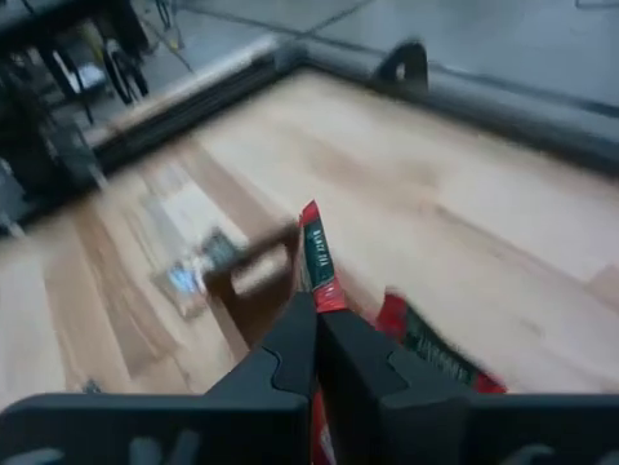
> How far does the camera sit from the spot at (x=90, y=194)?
18.7 in.
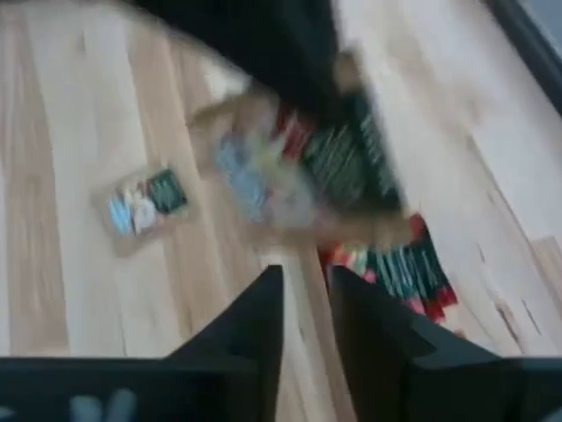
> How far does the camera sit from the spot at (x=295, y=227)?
5.3 in.
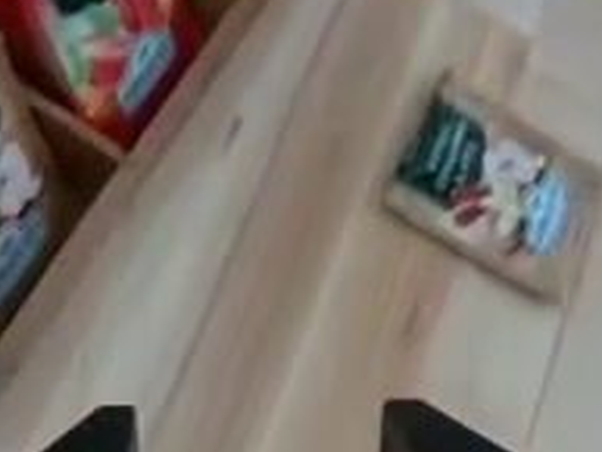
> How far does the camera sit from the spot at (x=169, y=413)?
12.1 in.
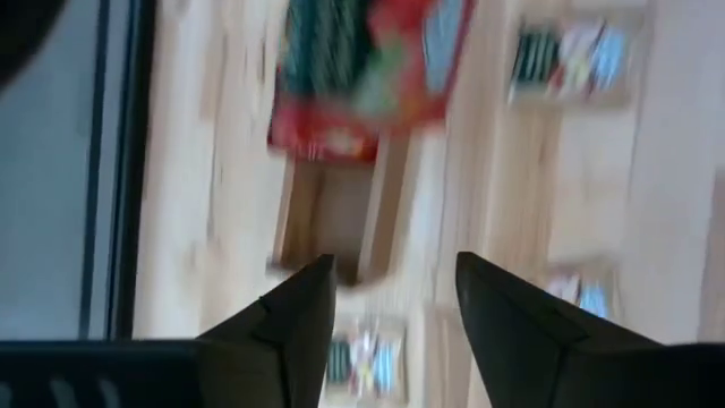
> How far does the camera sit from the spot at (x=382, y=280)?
11.8 in.
